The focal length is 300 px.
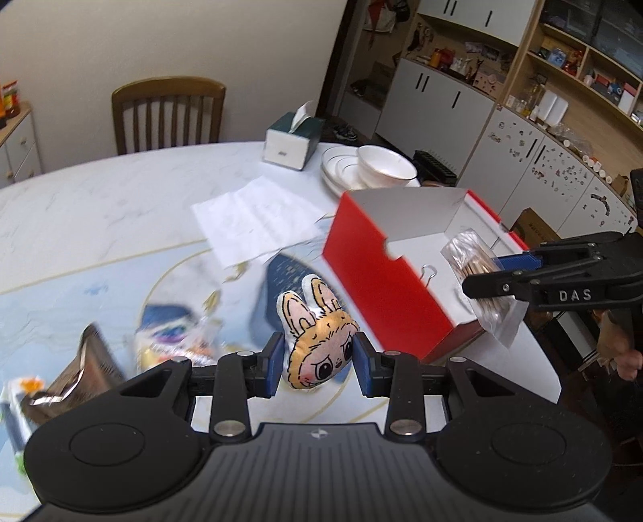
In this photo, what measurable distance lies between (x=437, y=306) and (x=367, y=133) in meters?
2.76

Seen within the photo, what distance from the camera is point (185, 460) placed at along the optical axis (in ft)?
0.15

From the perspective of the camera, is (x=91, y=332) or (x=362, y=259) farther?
(x=362, y=259)

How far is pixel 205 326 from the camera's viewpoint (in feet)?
1.00

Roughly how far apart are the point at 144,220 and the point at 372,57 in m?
2.87

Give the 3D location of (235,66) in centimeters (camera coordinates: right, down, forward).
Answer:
(-32.6, -79.5, 96.7)

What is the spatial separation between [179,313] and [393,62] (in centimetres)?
277.6

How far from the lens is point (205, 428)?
0.23 m

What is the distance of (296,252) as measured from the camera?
41.5cm

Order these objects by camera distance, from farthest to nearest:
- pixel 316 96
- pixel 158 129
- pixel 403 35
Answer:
1. pixel 403 35
2. pixel 316 96
3. pixel 158 129

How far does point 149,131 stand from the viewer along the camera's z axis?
0.97 meters

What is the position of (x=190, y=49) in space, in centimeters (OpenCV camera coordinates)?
(-47.3, -80.6, 82.3)

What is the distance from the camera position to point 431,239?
20.32 inches

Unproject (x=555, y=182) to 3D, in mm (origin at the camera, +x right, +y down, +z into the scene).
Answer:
(1419, -509, 1333)

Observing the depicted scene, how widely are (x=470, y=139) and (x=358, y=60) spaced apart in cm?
154.6

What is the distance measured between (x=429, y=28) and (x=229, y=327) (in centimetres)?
287.0

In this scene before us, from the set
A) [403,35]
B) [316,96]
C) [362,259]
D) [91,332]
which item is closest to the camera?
[91,332]

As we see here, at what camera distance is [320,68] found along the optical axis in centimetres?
114.4

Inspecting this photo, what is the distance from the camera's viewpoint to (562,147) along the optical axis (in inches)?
48.67

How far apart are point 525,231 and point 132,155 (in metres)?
1.90

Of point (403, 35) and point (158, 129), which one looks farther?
point (403, 35)

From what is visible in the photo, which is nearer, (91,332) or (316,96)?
(91,332)

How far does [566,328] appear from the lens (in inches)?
54.11
